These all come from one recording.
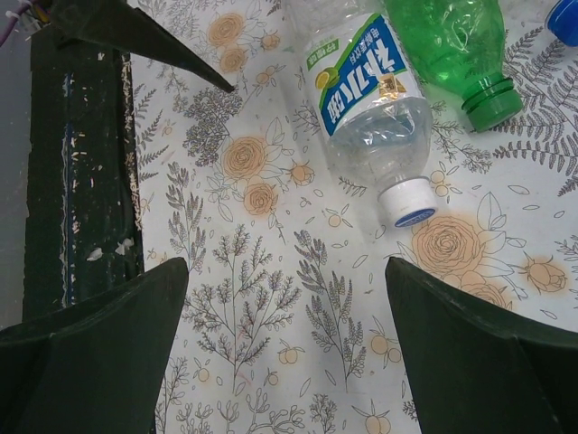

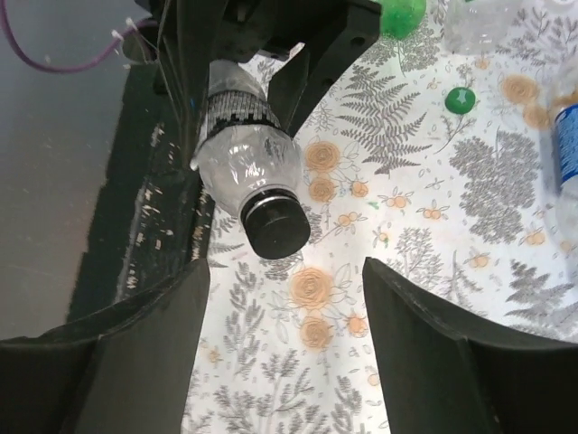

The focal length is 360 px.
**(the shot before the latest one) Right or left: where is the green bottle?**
right

